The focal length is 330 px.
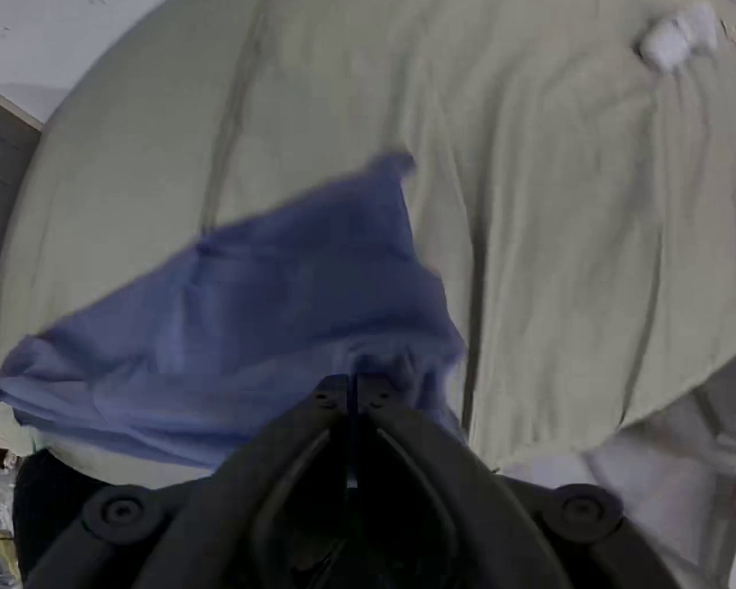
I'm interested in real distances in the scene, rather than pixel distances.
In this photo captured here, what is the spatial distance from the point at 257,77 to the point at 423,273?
0.908ft

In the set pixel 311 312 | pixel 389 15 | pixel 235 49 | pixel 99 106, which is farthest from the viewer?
pixel 99 106

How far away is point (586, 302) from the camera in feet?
0.521

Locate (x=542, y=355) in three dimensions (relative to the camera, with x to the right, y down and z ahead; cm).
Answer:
(9.5, 3.6, 16.3)

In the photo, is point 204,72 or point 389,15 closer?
point 389,15

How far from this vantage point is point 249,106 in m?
0.269

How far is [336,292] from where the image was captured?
8.08 inches

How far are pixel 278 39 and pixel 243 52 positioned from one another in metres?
0.052

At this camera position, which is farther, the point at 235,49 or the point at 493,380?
the point at 235,49

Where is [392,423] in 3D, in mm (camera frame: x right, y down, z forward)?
(7, 33, 81)

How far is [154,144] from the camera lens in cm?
31.4

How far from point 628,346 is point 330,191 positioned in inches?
8.56

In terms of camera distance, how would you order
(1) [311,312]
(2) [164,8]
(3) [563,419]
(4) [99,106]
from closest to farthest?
(3) [563,419] < (1) [311,312] < (4) [99,106] < (2) [164,8]

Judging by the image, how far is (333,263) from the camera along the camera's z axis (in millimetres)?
211

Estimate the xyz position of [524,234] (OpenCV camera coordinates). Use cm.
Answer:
(9.3, -3.2, 17.6)

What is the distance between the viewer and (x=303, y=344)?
202 mm

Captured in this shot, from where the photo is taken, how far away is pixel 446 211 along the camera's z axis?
19.4 centimetres

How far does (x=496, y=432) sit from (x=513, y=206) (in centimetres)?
13.2

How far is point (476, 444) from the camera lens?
0.554 ft

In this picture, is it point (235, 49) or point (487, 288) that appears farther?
point (235, 49)

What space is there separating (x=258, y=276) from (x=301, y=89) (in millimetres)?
178

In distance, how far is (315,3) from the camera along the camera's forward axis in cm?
29.0

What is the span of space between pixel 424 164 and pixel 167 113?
1.158 ft
